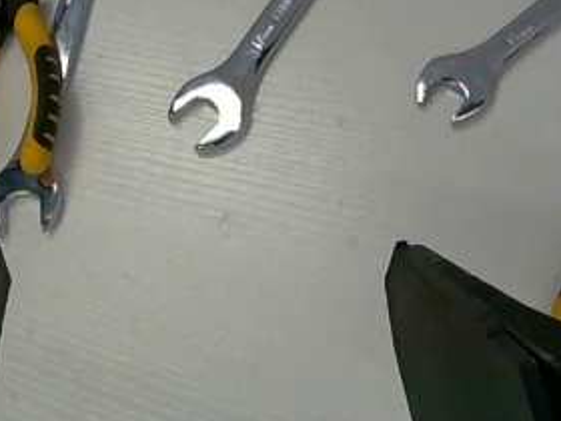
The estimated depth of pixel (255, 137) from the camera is 33.3 cm.
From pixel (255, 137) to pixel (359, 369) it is 10.2 cm.
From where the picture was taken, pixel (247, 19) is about 34.8 cm away.
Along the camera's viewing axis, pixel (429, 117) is 32.7 cm out.
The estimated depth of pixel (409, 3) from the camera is 34.1 cm.
